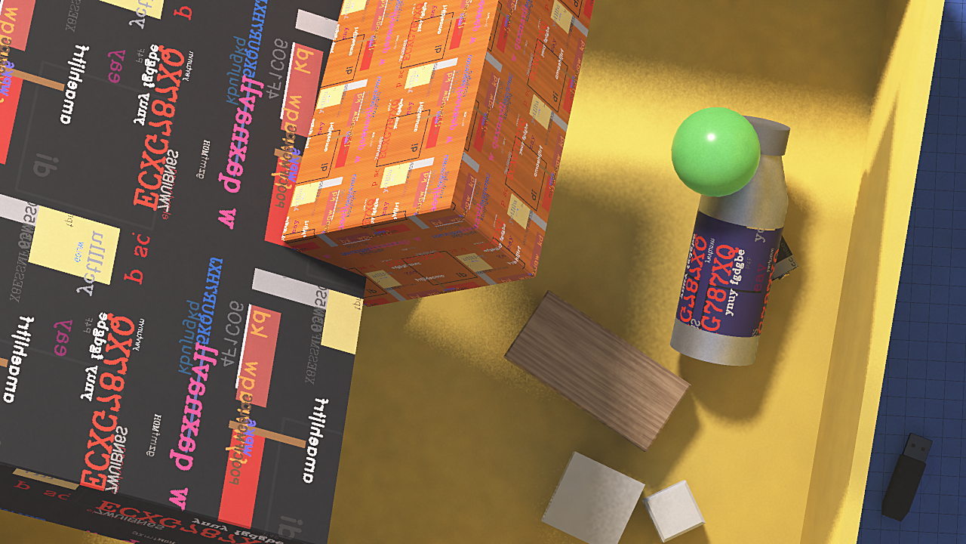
Query: How far apart, point to point, are the block at (597,371) and the ball at (715,152)?
[1] 0.23 m
[2] 0.69 m
[3] 0.40 m
[4] 0.14 m
Result: [4]
Query: Distance of the bottle at (734,261) relative to the point at (942,287)?
[1] 0.08 m
[2] 0.13 m
Result: [2]
Query: Give the depth of the block at (597,371) relative to the camera.
[1] 1.51 m
[2] 3.21 m
Result: [1]
